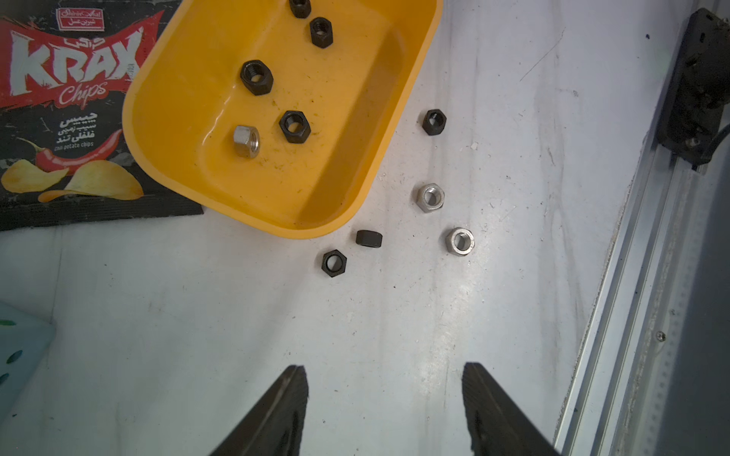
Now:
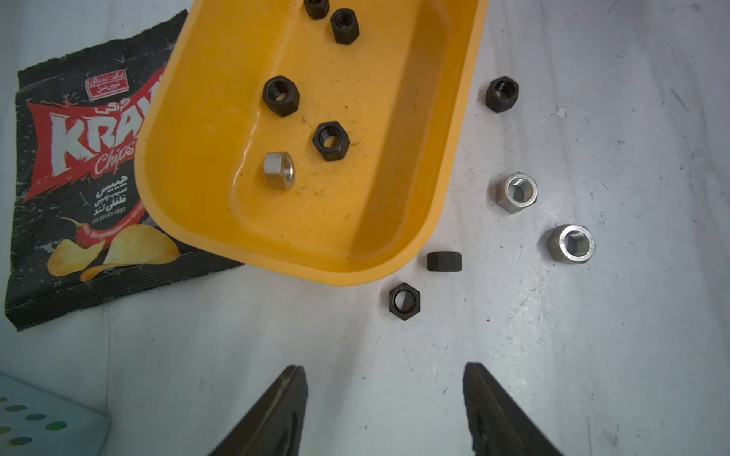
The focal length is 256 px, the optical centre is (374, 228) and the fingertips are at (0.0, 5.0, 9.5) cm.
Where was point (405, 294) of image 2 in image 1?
[336, 258]
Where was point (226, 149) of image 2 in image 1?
[199, 113]
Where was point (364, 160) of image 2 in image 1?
[321, 148]
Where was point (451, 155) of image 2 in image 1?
[382, 154]
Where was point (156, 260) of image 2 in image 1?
[119, 195]
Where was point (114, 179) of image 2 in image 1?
[81, 114]
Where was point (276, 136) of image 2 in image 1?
[247, 111]
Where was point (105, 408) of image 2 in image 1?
[51, 316]
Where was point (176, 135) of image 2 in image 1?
[159, 94]
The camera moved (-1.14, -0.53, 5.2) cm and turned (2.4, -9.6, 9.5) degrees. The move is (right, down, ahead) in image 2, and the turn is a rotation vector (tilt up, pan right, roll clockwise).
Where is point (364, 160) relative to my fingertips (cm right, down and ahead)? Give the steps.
Match in image 1: (321, 148)
Lens distortion: small
With the camera's turn undone = (321, 148) rotated by (-2.4, 9.6, -9.5) degrees = (354, 167)
Shift in x = 354 - 364 = -10 px
Pixels from centre = 354 - 374 = -20 px
Depth = (focal length * move right - pixels from centre * move ahead) / shift = (256 * (-1.14) - (-20) * 5.2) / (-10) = (-291.84 - (-104)) / (-10) = -187.84 / (-10) = 18.8 cm
Right of the camera: about -0.7 cm
Down from the camera: about -4.6 cm
From the fingertips = (right, down, depth) - fingertips = (-0.7, -4.6, 18.8) - (0.0, 5.0, 9.5) = (-0.7, -9.6, 9.3) cm
Between the fingers? no
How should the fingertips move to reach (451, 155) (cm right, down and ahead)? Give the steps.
Match in image 1: (382, 154)
Lens distortion: small
With the camera's turn undone = (382, 154) rotated by (-2.4, 9.6, -9.5) degrees = (413, 161)
Shift in x = 413 - 451 = -38 px
Pixels from centre = 413 - 374 = 39 px
Depth = (focal length * move right - pixels from centre * move ahead) / shift = (256 * (-1.14) - 39 * 5.2) / (-38) = (-291.84 - 202.8) / (-38) = -494.64 / (-38) = 13.0 cm
Right of the camera: about 3.9 cm
Down from the camera: about -3.4 cm
From the fingertips = (right, down, depth) - fingertips = (3.9, -3.4, 13.0) - (0.0, 5.0, 9.5) = (3.9, -8.4, 3.5) cm
Between the fingers? no
